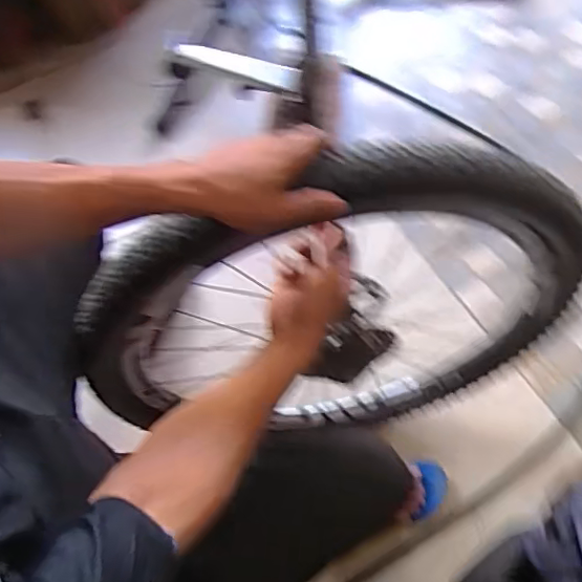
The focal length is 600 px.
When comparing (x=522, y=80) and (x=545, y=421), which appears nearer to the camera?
(x=545, y=421)

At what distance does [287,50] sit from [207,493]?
140.7 cm

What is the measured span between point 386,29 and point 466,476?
113.6 centimetres

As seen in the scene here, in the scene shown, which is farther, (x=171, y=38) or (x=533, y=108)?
(x=533, y=108)

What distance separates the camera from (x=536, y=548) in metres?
0.472

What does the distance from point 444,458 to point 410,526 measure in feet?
0.442

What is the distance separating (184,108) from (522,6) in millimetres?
931

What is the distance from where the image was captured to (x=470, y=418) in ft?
3.569

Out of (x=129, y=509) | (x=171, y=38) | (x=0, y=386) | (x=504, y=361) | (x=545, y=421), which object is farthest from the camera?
(x=171, y=38)

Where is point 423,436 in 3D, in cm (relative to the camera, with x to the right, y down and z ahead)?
(23.6, 26.0, 105.8)

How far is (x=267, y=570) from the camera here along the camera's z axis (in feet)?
1.824

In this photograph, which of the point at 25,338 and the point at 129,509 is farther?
the point at 25,338

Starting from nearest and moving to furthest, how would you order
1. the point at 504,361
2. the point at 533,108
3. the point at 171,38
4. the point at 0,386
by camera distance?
the point at 0,386 → the point at 504,361 → the point at 171,38 → the point at 533,108

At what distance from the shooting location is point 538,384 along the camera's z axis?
1.119 meters

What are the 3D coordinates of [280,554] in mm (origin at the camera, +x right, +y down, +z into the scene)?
(-10, 249, 559)

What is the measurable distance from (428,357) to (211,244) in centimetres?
49.5

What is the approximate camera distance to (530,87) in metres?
1.479

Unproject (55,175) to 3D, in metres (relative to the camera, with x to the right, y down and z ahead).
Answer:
(-0.188, -0.092, 0.478)

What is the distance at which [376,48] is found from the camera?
1.542 meters

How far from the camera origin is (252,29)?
1607 millimetres

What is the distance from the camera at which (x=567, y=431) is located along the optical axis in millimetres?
1093

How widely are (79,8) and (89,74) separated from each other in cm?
14.8

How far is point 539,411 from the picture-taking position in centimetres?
110.7
